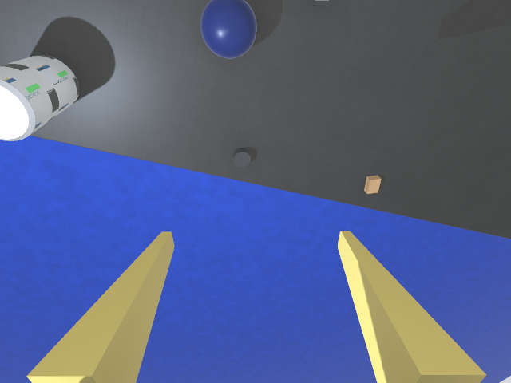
- Compute the up-down displacement of the ball from the gripper's pointing axis in the gripper's frame.
- up by 0.112 m
- vertical distance from gripper axis to the can (tool frame)?
- up by 0.053 m
- Before grasping the block, does the gripper need to go left?
- no
- To grab the surface at column 141, row 97, do I steer left or right?
- left
- so is the can left of the tool tip or what
- yes
- Is the ball positioned to the left or right of the gripper in this frame?
- left
